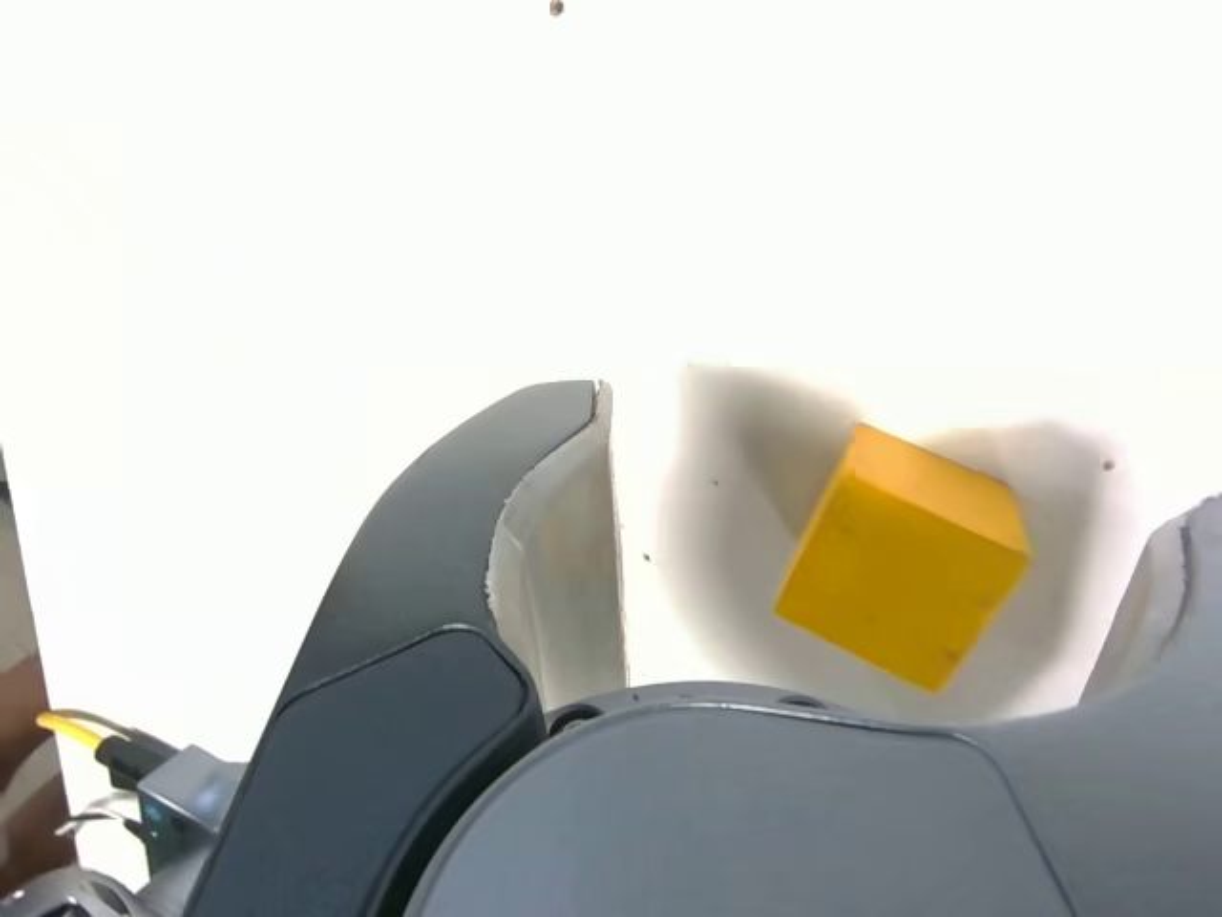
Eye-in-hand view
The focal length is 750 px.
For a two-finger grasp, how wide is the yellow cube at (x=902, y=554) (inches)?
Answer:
1.6 inches.
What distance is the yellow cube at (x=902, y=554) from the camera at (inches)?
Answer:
6.0 inches.
